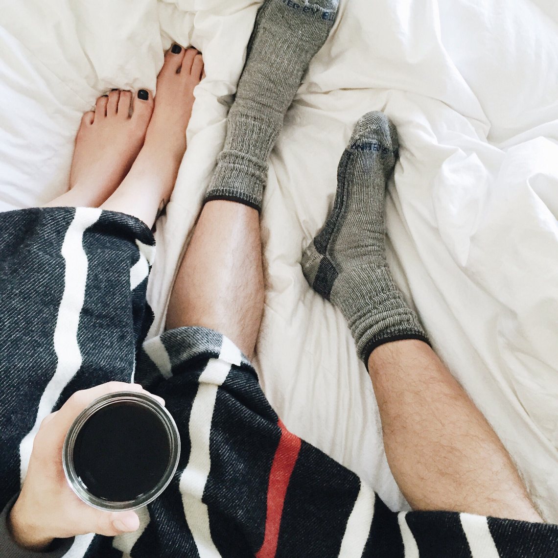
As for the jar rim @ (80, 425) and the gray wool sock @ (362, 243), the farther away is the gray wool sock.
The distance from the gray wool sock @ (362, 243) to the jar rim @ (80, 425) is 39.2 centimetres.
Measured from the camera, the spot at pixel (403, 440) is 68.9 centimetres away.
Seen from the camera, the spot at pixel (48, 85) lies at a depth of 84.5 centimetres.
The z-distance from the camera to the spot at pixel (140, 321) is 73.4 centimetres.
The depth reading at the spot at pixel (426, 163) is 78.6 centimetres.
